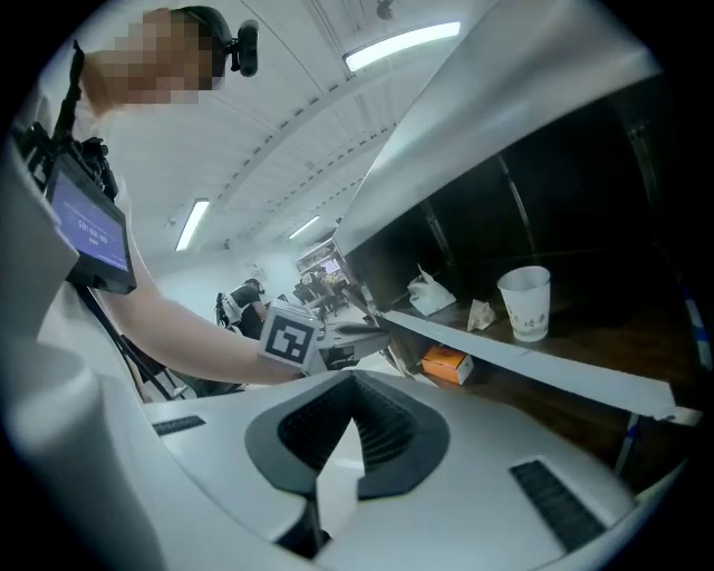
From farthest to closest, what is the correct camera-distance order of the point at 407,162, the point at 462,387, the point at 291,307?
the point at 462,387
the point at 291,307
the point at 407,162

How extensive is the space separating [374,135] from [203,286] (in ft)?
13.52

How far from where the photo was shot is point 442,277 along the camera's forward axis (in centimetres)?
56.9

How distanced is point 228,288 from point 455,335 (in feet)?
12.90

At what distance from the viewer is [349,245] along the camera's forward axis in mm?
423

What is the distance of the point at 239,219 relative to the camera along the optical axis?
2766mm

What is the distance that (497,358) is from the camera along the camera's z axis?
18.6cm

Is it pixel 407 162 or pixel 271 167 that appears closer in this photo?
pixel 407 162

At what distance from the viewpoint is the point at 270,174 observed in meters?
2.12

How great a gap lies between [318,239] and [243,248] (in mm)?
1842

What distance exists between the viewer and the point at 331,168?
2690 millimetres

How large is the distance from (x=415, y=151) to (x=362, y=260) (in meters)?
0.42

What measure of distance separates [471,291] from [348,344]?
336 mm

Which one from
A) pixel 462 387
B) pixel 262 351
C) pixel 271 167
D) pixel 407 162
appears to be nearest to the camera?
pixel 407 162

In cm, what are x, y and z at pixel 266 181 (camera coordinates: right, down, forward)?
(-141.3, -161.8, 221.1)

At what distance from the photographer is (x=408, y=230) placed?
1.980ft

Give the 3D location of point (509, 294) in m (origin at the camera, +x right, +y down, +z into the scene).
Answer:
(0.186, 0.013, 0.162)

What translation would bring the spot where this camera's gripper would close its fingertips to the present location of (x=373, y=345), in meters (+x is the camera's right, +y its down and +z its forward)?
(0.033, 0.040, 0.141)

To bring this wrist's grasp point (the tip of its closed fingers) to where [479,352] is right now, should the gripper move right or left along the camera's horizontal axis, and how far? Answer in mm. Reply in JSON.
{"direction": "right", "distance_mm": 198}

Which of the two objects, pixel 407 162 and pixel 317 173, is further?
pixel 317 173

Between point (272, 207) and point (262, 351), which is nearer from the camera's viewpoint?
point (262, 351)

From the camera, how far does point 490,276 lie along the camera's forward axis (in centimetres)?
39.0

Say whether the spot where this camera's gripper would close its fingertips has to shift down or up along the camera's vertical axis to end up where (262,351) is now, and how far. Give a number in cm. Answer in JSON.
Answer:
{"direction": "down", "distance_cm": 3.0}

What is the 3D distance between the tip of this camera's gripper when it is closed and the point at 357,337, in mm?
144

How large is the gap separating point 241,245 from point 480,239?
4369mm

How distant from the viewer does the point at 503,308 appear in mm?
249

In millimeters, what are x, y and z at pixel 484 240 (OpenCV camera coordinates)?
(414, -142, 456)
